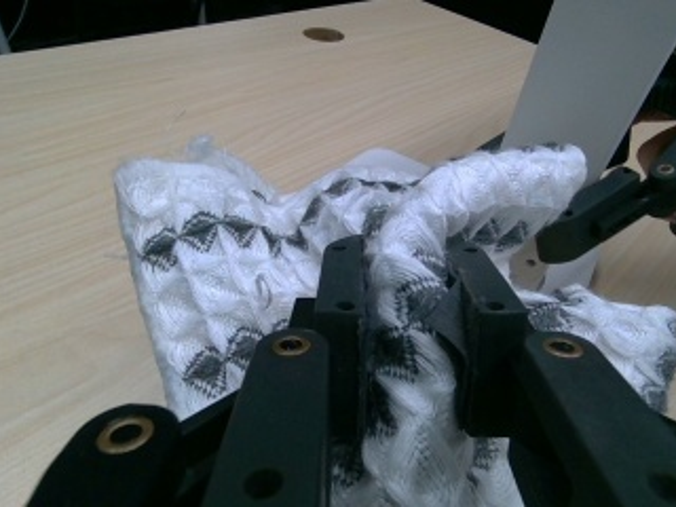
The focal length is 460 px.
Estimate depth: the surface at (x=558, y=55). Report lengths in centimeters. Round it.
Estimated at 17 cm.

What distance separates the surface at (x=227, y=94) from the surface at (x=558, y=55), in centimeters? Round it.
Roughly 31 cm.

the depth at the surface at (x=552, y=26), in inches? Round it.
Approximately 7 in.

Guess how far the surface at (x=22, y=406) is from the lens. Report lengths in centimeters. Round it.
19 cm, roughly.

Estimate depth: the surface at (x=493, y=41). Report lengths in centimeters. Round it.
I'd estimate 59 cm.

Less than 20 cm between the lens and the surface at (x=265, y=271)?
yes

